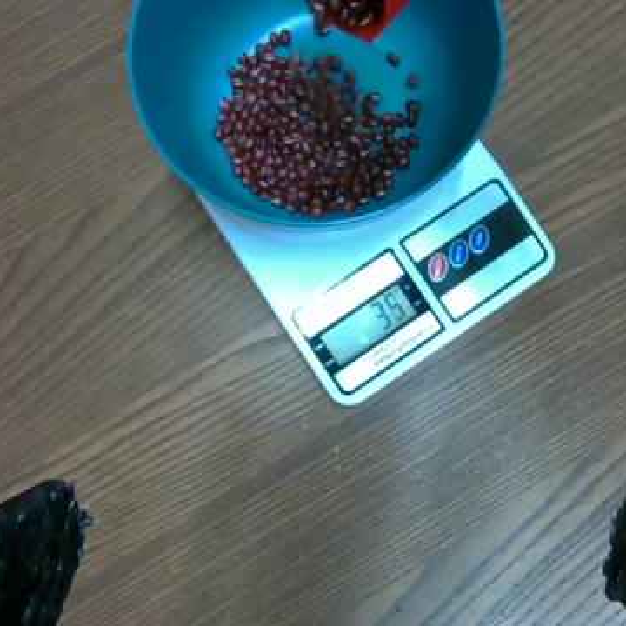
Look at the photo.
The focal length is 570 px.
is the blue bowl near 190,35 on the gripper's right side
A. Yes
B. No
B

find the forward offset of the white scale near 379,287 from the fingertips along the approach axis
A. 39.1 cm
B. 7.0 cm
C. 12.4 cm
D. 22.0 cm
D

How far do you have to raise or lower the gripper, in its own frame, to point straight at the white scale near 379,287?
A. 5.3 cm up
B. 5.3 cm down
B

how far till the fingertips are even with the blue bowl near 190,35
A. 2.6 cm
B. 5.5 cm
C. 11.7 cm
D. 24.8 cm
D

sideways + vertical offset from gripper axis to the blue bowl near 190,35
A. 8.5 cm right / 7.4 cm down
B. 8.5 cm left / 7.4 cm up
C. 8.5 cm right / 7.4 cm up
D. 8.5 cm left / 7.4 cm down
B

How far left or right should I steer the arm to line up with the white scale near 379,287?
1.3 cm right

